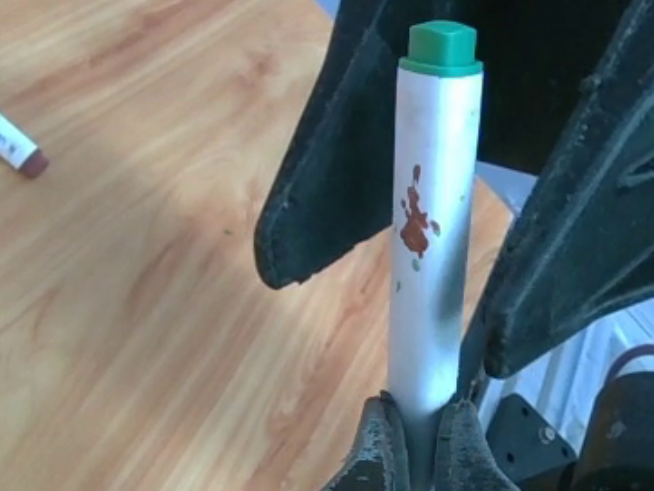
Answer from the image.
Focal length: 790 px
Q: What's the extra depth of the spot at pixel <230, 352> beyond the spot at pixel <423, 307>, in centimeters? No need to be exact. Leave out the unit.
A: 25
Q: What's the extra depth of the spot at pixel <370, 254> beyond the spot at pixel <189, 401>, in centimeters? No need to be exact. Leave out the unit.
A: 12
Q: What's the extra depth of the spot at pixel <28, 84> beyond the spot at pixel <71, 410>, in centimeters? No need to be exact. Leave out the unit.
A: 7
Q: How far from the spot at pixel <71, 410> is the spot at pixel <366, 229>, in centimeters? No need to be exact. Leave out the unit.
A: 20
